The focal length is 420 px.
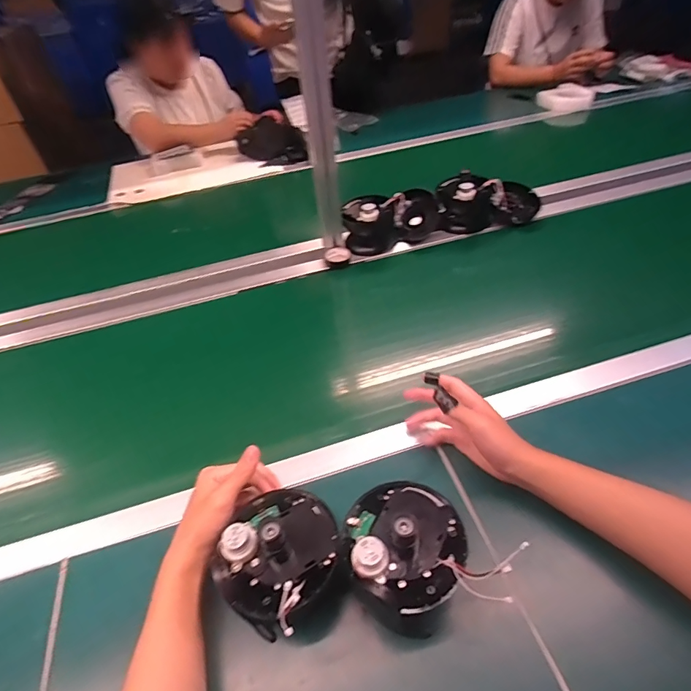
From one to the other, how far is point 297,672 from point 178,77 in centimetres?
152.0

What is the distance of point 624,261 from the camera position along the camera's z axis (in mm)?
1100

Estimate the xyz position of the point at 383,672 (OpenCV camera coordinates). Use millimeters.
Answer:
(37, 319, 412)

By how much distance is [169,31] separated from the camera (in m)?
1.14

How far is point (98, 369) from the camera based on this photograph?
1350mm

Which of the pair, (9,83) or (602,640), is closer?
(602,640)

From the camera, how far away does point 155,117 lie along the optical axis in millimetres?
1266

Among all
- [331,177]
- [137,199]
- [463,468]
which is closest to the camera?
[463,468]

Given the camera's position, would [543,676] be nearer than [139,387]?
Yes

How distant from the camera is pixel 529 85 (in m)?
1.34

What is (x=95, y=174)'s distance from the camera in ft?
4.18

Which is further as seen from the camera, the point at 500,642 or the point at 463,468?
the point at 463,468

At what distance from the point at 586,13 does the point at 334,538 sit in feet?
5.48

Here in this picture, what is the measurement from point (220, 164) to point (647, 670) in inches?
54.90

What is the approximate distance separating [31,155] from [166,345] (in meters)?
1.39

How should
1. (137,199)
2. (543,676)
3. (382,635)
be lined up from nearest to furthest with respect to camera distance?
1. (543,676)
2. (382,635)
3. (137,199)

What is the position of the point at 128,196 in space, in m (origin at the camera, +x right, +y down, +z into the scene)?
(-0.610, -0.419, 1.183)

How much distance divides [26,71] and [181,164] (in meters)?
1.45

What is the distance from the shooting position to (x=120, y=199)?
1162 mm

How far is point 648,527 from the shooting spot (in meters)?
0.39

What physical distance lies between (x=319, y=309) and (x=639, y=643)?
3.556 feet

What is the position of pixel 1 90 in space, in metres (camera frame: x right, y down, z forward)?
(-1.451, -1.076, 1.776)

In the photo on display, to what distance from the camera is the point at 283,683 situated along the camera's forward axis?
0.40m
